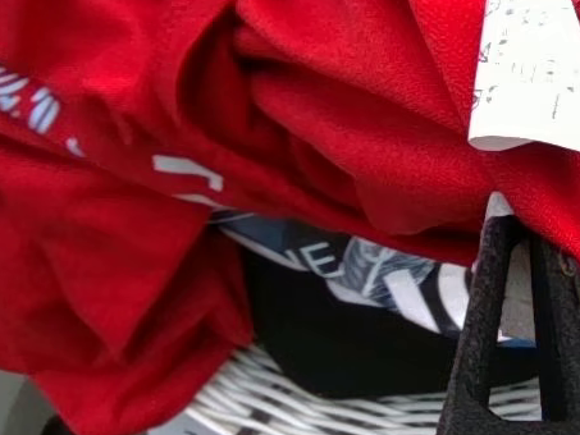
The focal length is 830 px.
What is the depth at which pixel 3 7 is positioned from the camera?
0.290 m

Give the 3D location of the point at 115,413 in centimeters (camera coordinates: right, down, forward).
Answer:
(-7.6, 9.0, 42.0)

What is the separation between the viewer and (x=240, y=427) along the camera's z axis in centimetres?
42.2

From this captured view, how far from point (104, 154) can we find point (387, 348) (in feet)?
0.503

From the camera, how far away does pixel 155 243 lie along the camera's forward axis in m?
0.345

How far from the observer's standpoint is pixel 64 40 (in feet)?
0.953

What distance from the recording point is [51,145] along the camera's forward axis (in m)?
0.322

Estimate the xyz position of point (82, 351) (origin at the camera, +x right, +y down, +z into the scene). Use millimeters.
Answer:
(-88, 60, 412)

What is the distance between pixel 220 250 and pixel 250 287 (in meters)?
0.025

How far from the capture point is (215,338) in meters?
0.433

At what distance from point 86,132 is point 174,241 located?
6.0 centimetres

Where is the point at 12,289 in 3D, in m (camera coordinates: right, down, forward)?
(-0.109, 0.029, 0.383)

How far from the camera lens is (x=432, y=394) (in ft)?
1.326

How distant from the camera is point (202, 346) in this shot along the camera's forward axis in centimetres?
43.4

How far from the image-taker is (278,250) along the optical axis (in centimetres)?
35.2

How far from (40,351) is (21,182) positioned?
0.104m

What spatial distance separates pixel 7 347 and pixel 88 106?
0.553 feet
